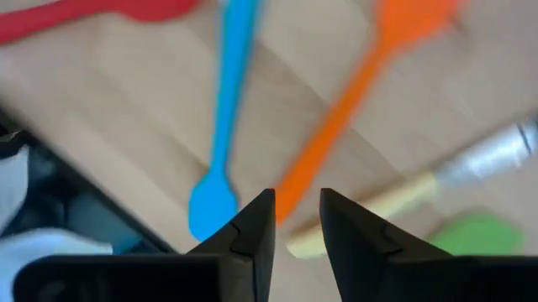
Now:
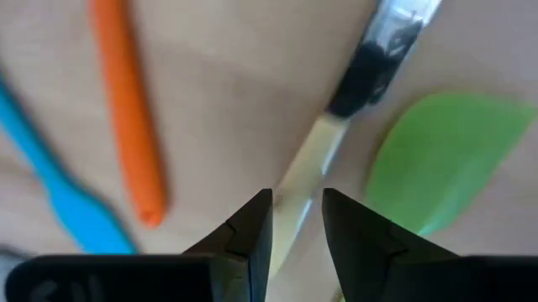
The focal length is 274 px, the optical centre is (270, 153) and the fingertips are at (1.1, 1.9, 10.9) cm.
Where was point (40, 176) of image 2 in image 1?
[209, 170]
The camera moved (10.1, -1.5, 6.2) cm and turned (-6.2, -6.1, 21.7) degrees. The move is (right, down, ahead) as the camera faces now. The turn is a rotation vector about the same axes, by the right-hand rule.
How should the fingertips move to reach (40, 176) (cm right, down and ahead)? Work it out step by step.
Match in image 1: (209, 170)
Lens distortion: small
Corrected for the turn = (209, 170) rotated by (6.2, 6.1, -21.7) degrees = (243, 156)
Disparity in x = 243 − 40 = 203 px
Pixels from centre = 243 − 270 = -27 px
Depth = (focal length × move right − pixels from centre × move ahead) ÷ disparity = (274 × 10.1 − (-27) × 6.2) ÷ 203 = (2767.4 − (-167.4)) ÷ 203 = 2934.8 ÷ 203 = 14.5 cm
Right of the camera ≈ -12.3 cm
Down from the camera ≈ 1.3 cm
Offset = (right, down, depth) − fingertips = (-12.3, 1.3, 14.5) − (1.1, 1.9, 10.9) = (-13.4, -0.6, 3.6) cm
Is that point where the fingertips would close? no
